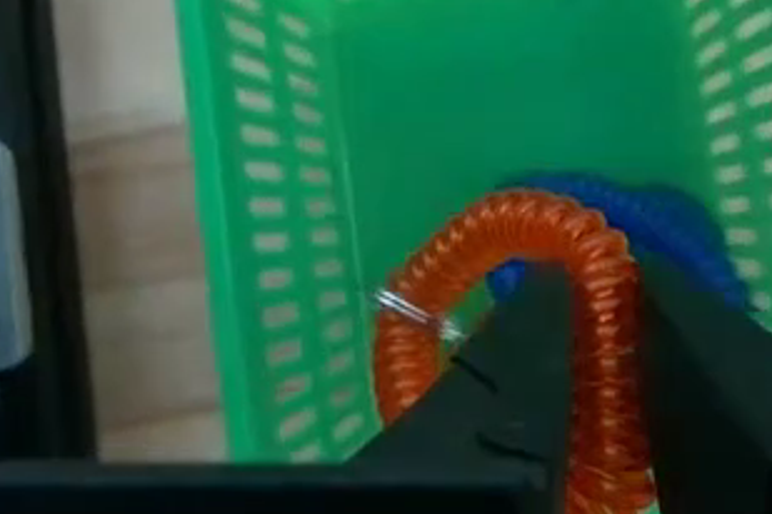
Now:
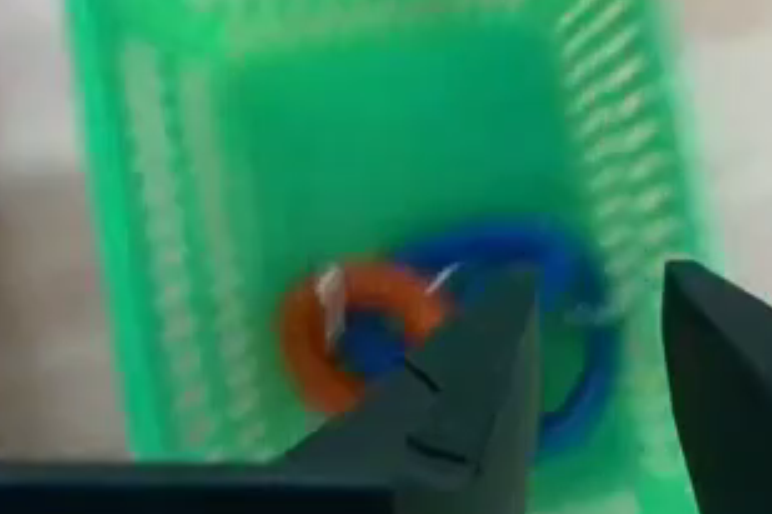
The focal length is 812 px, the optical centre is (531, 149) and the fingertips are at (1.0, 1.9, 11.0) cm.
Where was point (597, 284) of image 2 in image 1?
[716, 261]
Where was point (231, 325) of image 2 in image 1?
[328, 281]
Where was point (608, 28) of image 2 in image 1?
out of view
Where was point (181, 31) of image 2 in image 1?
out of view
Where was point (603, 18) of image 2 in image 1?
out of view
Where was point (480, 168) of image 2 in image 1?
[594, 128]
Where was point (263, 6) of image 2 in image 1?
out of view
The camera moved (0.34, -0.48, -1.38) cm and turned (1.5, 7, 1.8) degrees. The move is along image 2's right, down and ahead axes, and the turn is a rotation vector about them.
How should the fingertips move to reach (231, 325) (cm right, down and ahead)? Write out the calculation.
In image 1: (328, 281)
Lens distortion: small, but the parallax is too slight for a reliable depth
Depth by eye ≈ 19.0 cm
Right of the camera = (x - centre x) × depth / focal length = (231 - 531) × 19.0 / 812 = -7.0 cm
Down from the camera = (y - centre y) × depth / focal length = (325 - 149) × 19.0 / 812 = 4.1 cm
From the fingertips = (right, down, depth) - fingertips = (-7.0, 4.1, 19.0) - (1.0, 1.9, 11.0) = (-8.0, 2.2, 8.0) cm
Between the fingers? no
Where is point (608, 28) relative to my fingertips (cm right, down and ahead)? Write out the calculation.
In image 1: out of view, so can't triangulate
Depth by eye ≈ 18.7 cm
Right of the camera = (x - centre x) × depth / focal length = (608 - 531) × 18.7 / 812 = 1.8 cm
Down from the camera = (y - centre y) × depth / focal length = (28 - 149) × 18.7 / 812 = -2.8 cm
From the fingertips = (right, down, depth) - fingertips = (1.8, -2.8, 18.7) - (1.0, 1.9, 11.0) = (0.8, -4.7, 7.7) cm
Between the fingers? no
